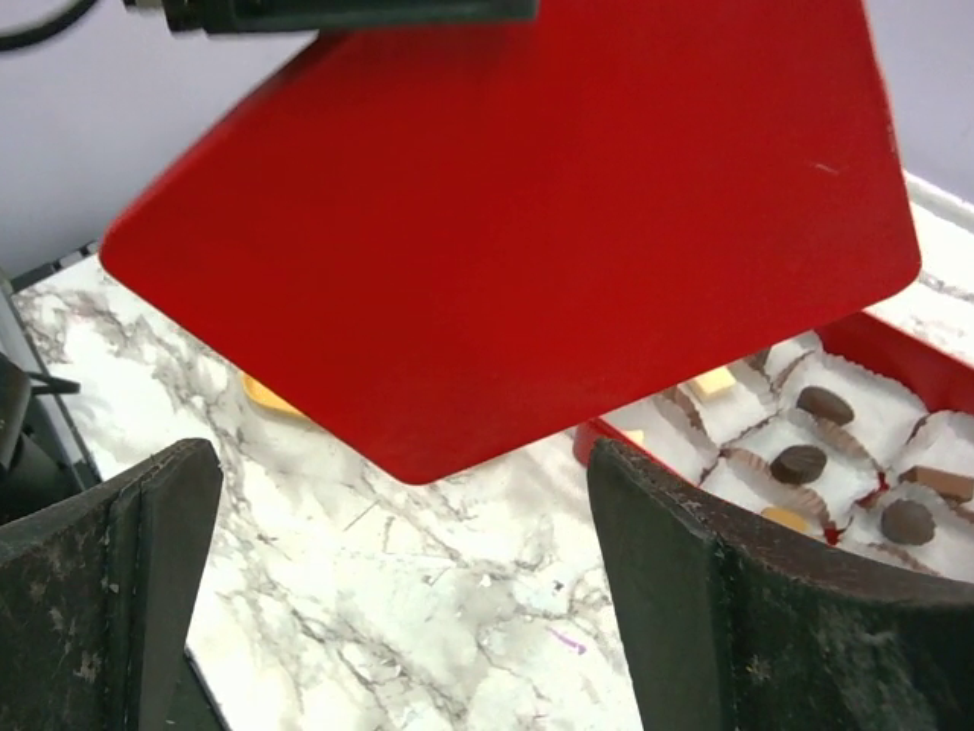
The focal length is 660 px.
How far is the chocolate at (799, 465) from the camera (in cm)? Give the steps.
Real span ~ 3.5 cm
Edges: (770, 465), (825, 465)
Span in the image = 825 - 770 = 55 px
Distance from the camera = focal length * real span / span in the image = 660 * 3.5 / 55 = 42.0 cm
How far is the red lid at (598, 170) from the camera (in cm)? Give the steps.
Real span ~ 24.1 cm
Edges: (195, 333), (873, 60)
Span in the image = sqrt((873 - 195)**2 + (333 - 60)**2) = 731 px
Distance from the camera = focal length * real span / span in the image = 660 * 24.1 / 731 = 21.8 cm
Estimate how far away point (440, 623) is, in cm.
41.6
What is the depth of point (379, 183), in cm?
21.1
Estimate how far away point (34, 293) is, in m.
0.62
